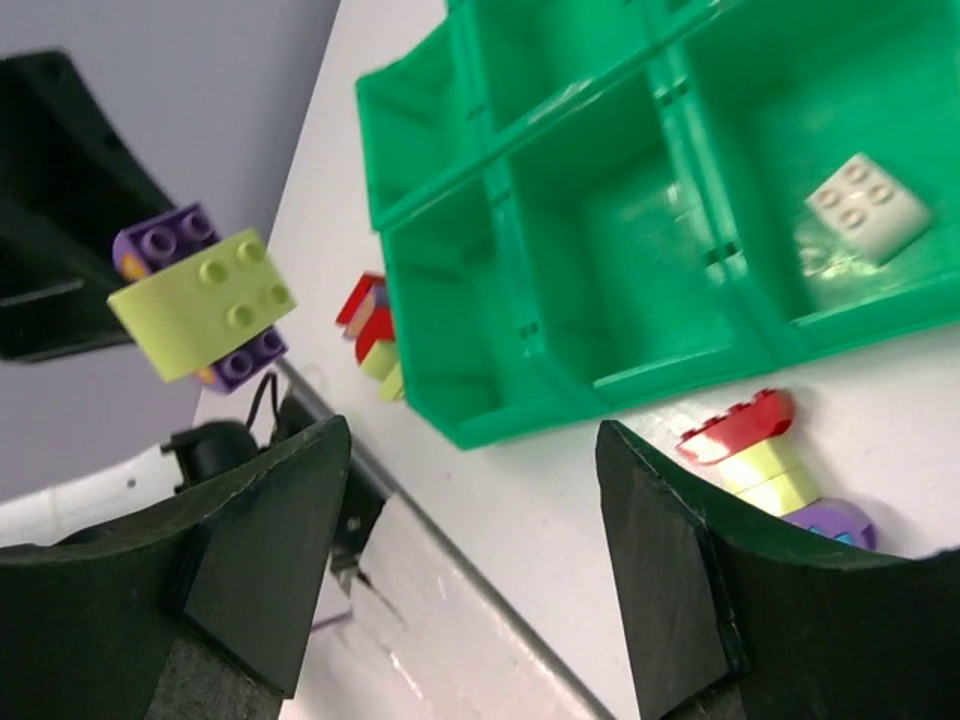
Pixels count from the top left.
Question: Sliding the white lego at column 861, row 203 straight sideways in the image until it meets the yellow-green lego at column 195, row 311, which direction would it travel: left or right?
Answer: left

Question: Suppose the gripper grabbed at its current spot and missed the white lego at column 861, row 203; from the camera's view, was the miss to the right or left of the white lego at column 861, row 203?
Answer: left

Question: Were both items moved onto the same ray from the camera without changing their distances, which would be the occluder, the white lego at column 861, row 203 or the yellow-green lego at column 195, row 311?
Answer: the yellow-green lego

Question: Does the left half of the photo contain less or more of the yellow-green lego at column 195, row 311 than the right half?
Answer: more

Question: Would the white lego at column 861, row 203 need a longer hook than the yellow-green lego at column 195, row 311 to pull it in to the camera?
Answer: yes

